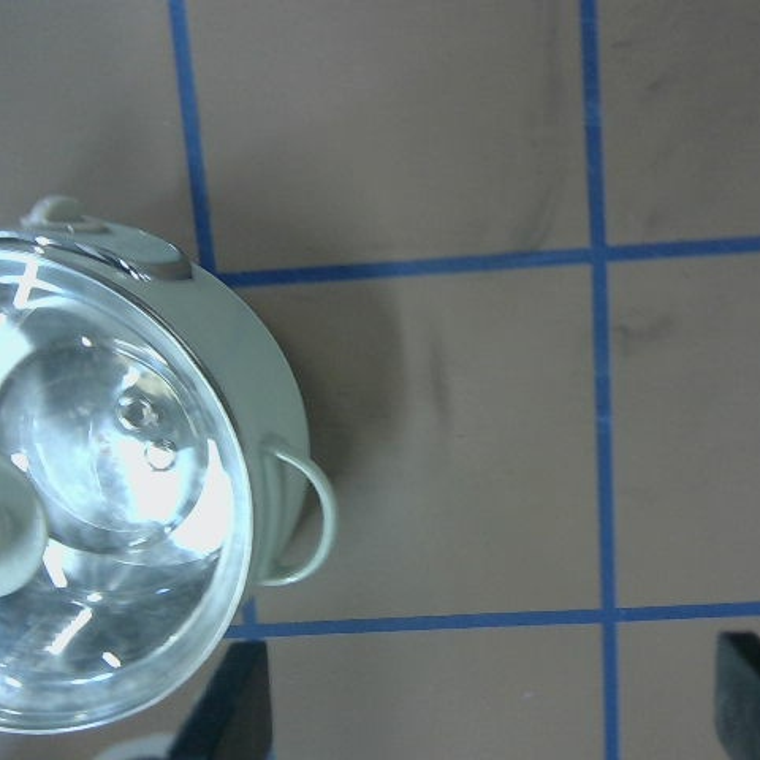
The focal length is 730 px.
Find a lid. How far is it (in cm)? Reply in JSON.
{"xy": [89, 513], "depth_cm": 41.3}
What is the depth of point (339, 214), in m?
0.455
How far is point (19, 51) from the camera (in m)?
0.443
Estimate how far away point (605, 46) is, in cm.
43.2
